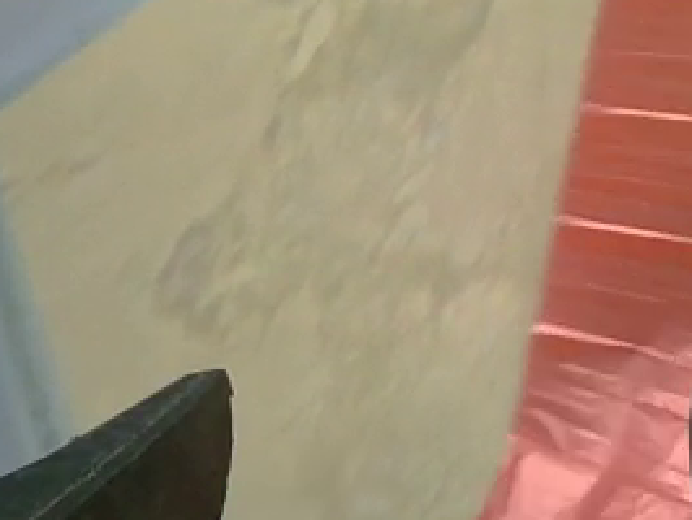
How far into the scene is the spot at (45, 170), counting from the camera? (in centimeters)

The camera is 64.4 cm from the spot at (45, 170).

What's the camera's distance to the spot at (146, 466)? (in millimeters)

118 mm, roughly.

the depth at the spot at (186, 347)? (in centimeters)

The camera is 55.2 cm from the spot at (186, 347).

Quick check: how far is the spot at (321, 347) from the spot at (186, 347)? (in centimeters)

8.0 cm or so.

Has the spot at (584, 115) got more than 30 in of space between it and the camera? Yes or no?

No.

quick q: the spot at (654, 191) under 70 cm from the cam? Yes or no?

Yes.

